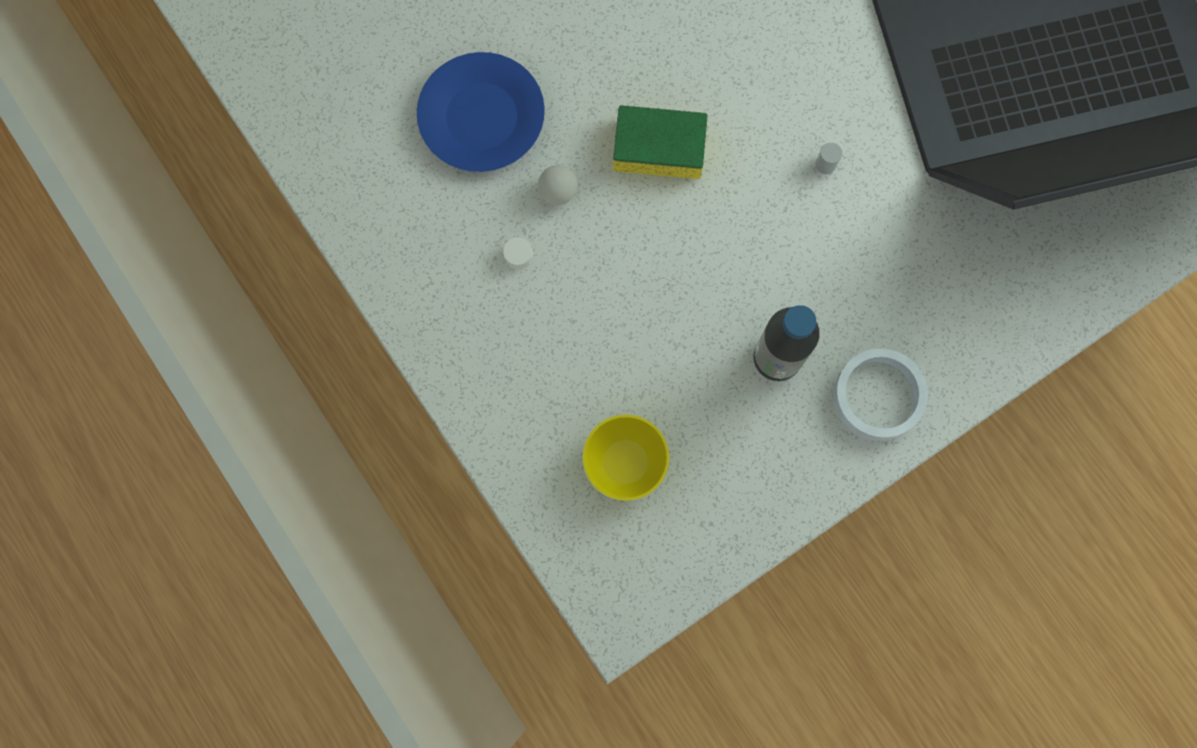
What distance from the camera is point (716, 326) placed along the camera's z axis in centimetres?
133.0

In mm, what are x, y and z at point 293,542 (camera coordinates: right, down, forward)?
(-283, 156, 1153)

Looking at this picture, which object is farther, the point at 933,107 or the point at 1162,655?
the point at 1162,655

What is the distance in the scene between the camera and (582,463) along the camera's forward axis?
1301 mm

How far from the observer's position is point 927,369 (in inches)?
51.94

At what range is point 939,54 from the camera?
138.0 centimetres

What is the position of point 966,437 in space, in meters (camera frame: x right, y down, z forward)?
(0.634, 0.109, 2.143)

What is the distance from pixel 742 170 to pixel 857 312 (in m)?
0.200

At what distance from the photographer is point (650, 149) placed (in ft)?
4.372

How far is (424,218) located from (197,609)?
104.3cm

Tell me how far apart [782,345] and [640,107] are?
0.326 m

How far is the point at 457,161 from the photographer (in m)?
1.355

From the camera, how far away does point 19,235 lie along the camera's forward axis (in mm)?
2227

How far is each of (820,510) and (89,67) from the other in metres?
1.526

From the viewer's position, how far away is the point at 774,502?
1291 millimetres
